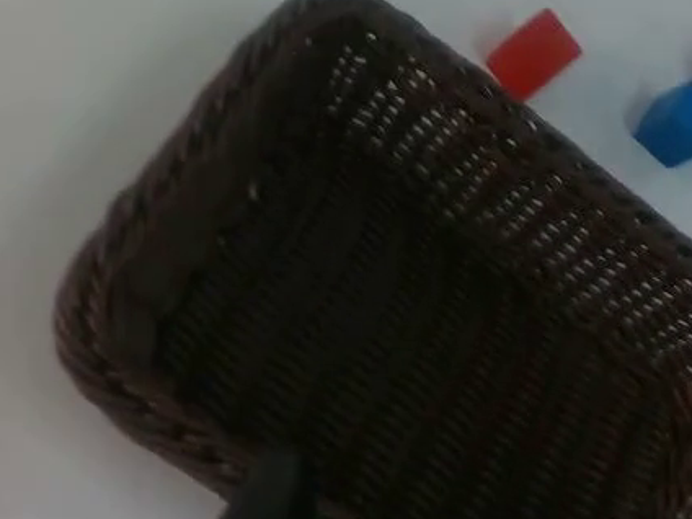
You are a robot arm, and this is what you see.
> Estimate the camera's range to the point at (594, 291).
0.436 meters, roughly.
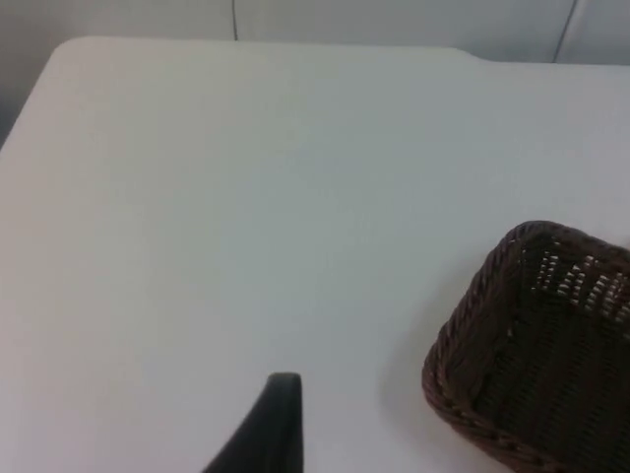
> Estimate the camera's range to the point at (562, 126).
0.658 meters, roughly.
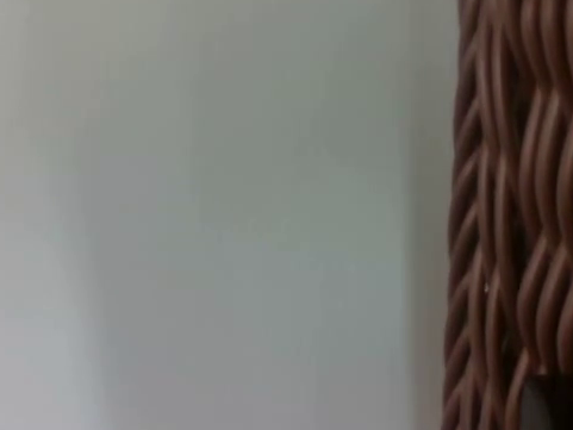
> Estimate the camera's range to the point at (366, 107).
0.231 meters, roughly.
